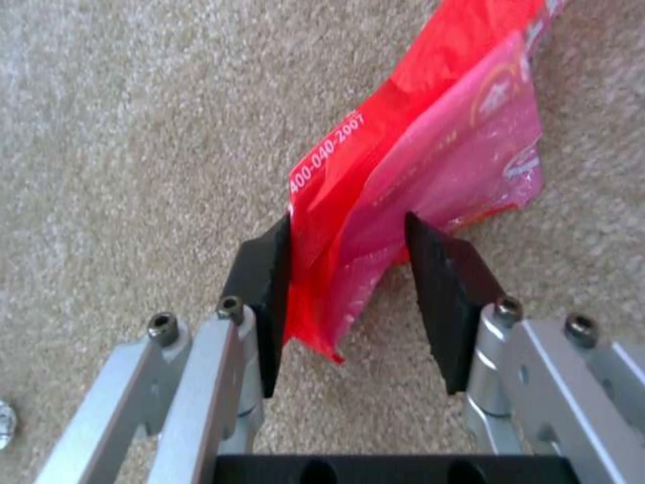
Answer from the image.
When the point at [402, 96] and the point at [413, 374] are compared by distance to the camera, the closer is the point at [402, 96].
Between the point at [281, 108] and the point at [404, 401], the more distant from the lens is the point at [281, 108].
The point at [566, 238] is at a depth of 13 cm.
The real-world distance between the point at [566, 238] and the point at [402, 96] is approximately 8 cm.
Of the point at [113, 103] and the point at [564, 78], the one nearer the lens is the point at [564, 78].
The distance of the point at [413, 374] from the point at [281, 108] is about 12 cm.
